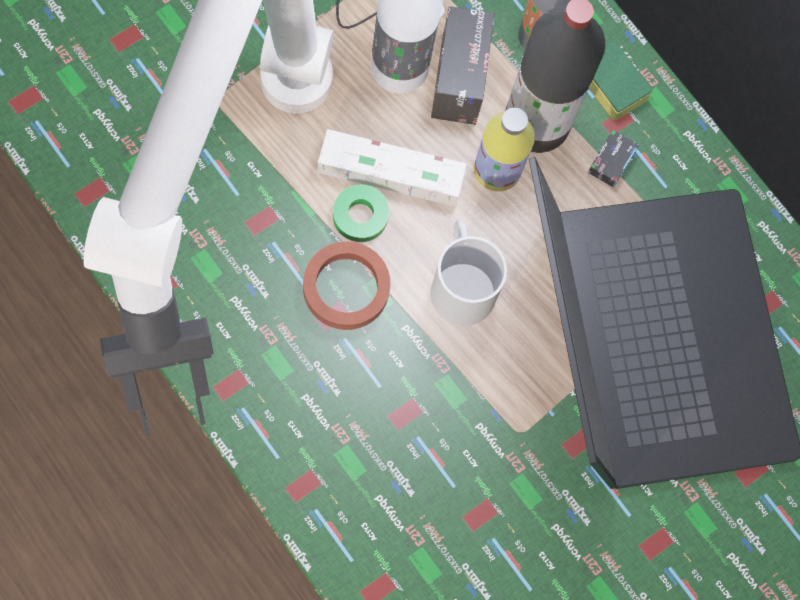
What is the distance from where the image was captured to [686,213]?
205.8 cm

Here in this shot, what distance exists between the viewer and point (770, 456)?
1.974m

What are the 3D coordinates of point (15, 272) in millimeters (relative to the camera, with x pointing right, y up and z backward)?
(-626, 45, -2645)

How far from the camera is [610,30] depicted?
2.142 meters

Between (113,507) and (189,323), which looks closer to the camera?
(189,323)

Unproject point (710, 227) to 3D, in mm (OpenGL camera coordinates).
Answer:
(393, 92, -2055)

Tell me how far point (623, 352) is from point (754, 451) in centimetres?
19.8

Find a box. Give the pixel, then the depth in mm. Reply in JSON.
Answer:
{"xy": [391, 167], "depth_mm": 2022}

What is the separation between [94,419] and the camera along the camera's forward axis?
8.480 ft

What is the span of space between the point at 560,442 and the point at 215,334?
44.0cm

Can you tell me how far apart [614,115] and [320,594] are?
2.341 feet

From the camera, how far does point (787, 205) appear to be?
2.544 meters

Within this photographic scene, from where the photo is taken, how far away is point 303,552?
75.42 inches

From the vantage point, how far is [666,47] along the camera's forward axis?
101.58 inches

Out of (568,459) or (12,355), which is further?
(12,355)

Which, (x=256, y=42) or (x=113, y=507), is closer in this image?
(x=256, y=42)

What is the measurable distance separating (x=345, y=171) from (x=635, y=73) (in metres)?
0.398

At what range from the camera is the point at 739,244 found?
2.051 meters
